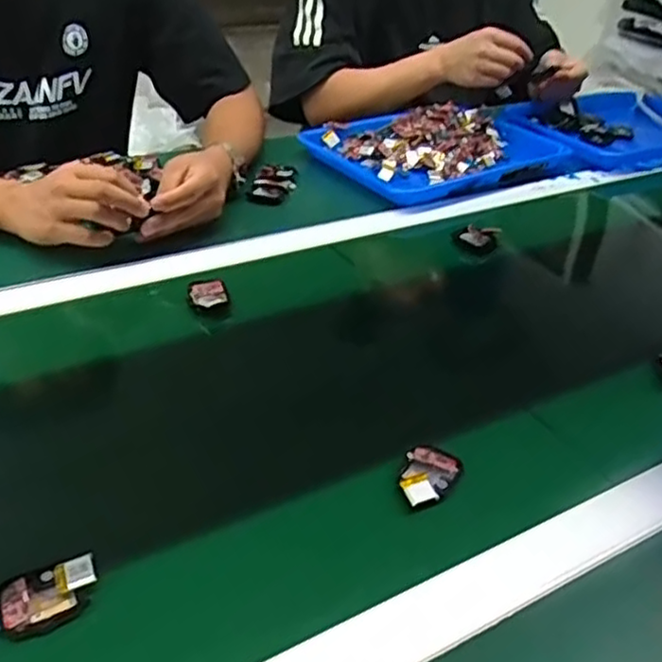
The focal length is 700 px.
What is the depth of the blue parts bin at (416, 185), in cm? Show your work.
Edge pixels: (299, 134), (580, 167)
Real size ≈ 41.3 cm
Size in pixels = √((580 - 299)² + (167 - 134)²) = 283 px
Distance = focal length × real size / size in pixels = 700 × 41.3 / 283 = 102.2 cm
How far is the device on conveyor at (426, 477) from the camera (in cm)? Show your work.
Edge pixels: (398, 477), (459, 477)
Real size ≈ 4.3 cm
Size in pixels = 459 - 398 = 61 px
Distance = focal length × real size / size in pixels = 700 × 4.3 / 61 = 49.3 cm
